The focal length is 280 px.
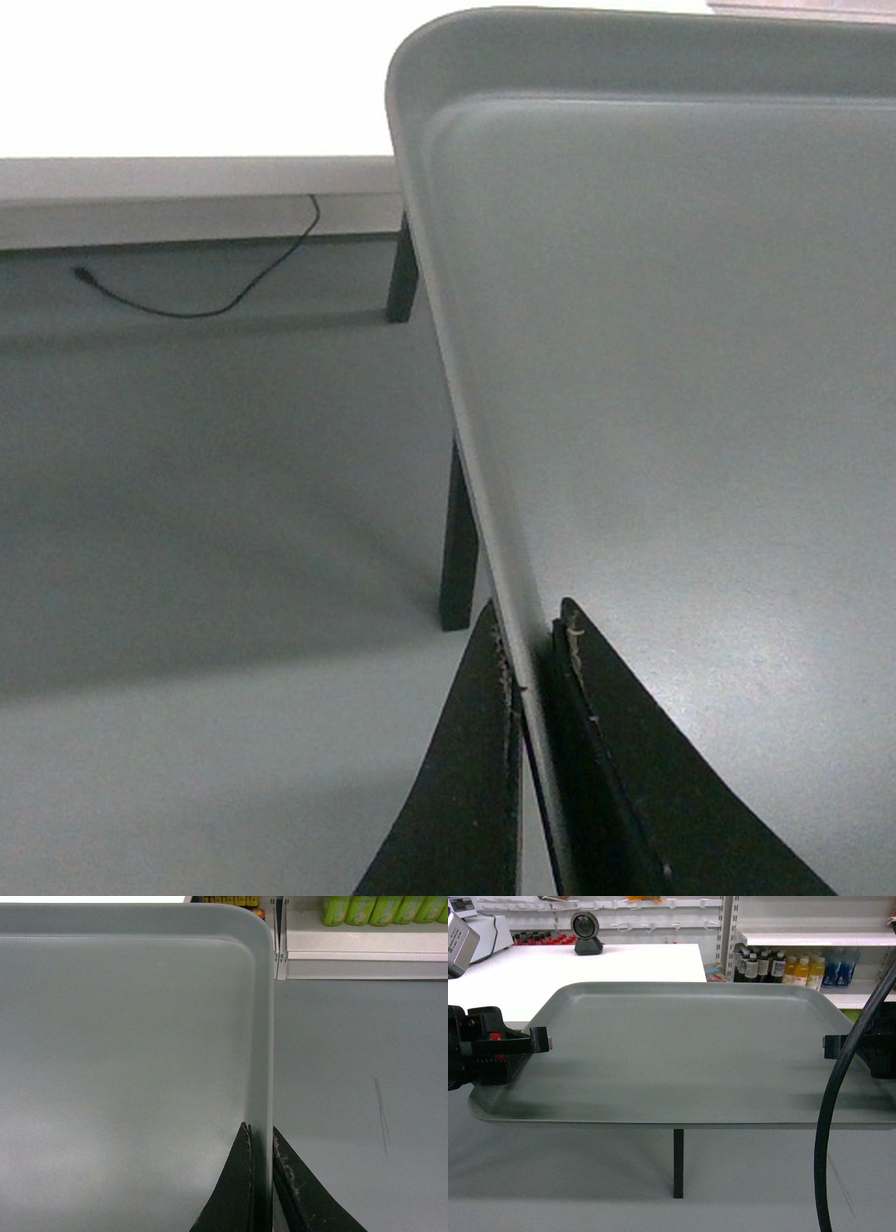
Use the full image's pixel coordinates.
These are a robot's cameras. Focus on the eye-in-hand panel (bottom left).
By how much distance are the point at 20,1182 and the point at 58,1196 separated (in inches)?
0.66

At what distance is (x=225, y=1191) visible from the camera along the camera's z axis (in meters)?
0.069

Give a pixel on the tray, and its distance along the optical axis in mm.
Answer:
(126, 1050), 123 mm

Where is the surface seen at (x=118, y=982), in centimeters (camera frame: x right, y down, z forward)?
(-5.6, -4.4, 14.4)

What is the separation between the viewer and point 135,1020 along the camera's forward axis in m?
0.131

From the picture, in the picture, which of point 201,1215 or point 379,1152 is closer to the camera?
point 201,1215

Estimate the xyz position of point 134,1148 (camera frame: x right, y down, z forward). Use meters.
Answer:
(-0.034, 0.029, 0.103)

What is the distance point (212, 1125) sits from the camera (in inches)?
4.13

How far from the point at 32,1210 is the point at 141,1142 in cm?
4.2

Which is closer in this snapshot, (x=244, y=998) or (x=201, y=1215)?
(x=201, y=1215)

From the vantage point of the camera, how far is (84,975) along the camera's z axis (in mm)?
147

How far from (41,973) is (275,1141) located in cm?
15.0

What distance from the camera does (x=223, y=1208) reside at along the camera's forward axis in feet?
0.211

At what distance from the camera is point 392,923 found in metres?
1.250

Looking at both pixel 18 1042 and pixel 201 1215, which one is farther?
pixel 18 1042

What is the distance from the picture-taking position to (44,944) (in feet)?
0.526

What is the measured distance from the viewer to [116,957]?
15.3cm
